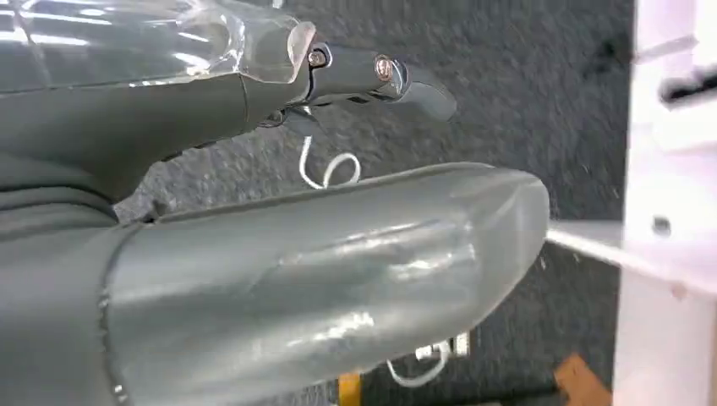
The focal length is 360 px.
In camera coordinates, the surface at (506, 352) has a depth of 78.5 cm.
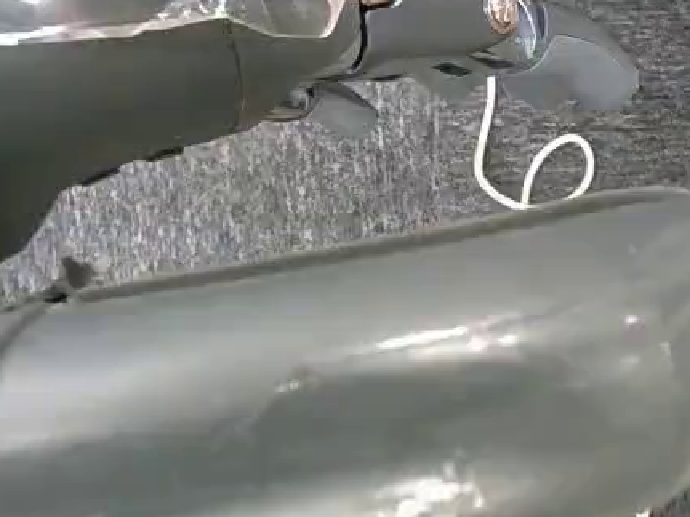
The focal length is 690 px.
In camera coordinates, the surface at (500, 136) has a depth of 67.5 cm.
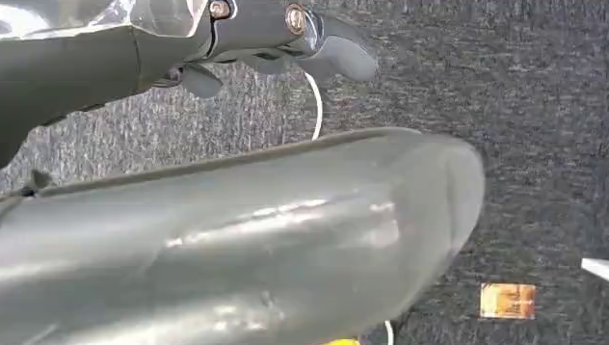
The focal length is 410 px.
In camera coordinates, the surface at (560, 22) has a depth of 69.8 cm.
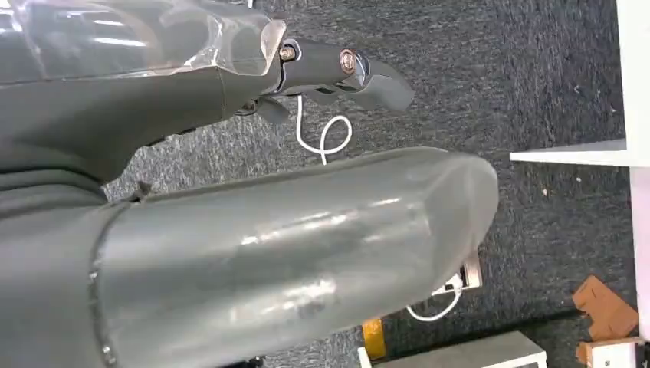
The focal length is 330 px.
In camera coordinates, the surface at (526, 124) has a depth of 71.5 cm.
